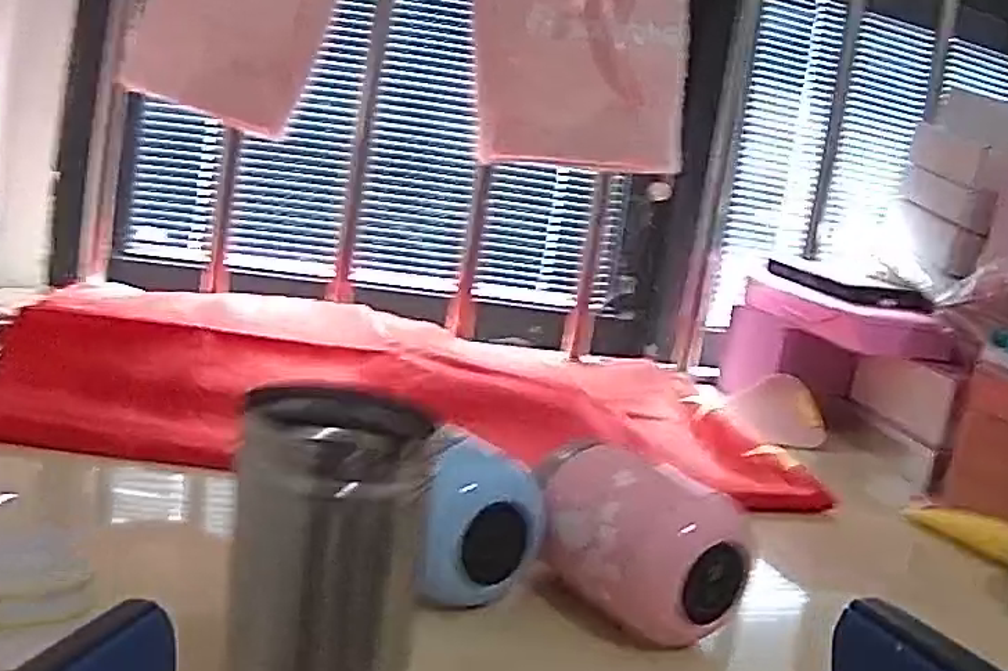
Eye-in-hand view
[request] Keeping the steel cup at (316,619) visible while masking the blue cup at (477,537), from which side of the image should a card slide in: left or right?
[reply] Right
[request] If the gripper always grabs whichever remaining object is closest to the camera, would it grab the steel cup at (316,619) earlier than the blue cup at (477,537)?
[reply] Yes
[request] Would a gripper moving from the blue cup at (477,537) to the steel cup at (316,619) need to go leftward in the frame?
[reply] Yes
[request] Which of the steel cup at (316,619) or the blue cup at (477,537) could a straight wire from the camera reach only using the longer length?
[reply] The blue cup
